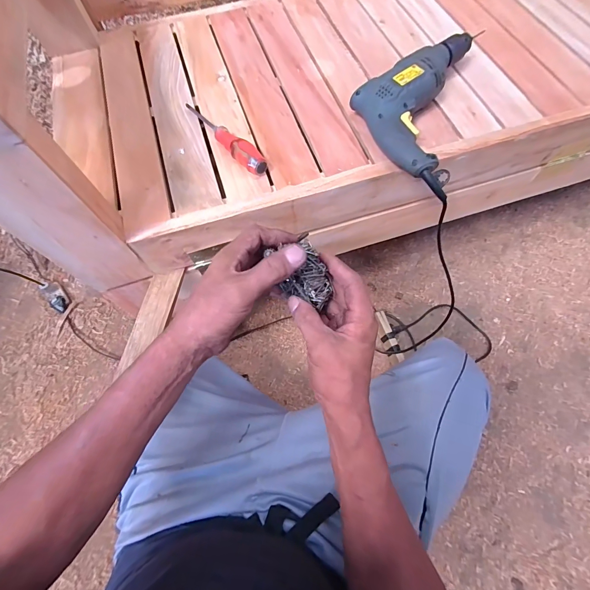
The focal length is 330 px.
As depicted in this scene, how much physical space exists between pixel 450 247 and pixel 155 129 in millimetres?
865

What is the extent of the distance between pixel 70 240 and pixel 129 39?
0.52m

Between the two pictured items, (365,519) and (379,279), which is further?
(379,279)

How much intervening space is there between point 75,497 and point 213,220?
35.1 cm

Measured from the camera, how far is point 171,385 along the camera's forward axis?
31.0cm

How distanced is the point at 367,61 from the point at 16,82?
1.861 feet

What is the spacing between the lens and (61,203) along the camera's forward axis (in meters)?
0.37

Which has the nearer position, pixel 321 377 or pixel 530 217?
pixel 321 377

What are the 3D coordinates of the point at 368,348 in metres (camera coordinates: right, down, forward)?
(0.073, 0.053, 0.323)

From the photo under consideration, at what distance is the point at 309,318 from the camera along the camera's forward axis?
1.103 feet

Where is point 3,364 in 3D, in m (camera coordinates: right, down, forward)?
(-0.787, 0.187, 0.878)

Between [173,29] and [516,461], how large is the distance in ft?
3.98

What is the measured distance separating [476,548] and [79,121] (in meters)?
1.13

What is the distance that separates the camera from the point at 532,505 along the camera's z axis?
71.2 cm

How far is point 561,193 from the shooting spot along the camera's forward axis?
42.10 inches

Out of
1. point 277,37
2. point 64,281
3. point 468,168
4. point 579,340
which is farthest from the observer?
point 64,281

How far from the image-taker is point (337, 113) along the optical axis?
56.0 centimetres

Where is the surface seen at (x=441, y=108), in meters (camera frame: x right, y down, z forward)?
(0.252, -0.320, 0.558)

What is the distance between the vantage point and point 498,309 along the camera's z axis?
940mm

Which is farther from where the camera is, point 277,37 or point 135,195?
point 277,37

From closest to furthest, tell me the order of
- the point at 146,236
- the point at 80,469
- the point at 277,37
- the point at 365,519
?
the point at 80,469, the point at 365,519, the point at 146,236, the point at 277,37

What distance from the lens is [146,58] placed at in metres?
0.65

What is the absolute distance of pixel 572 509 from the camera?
704 mm
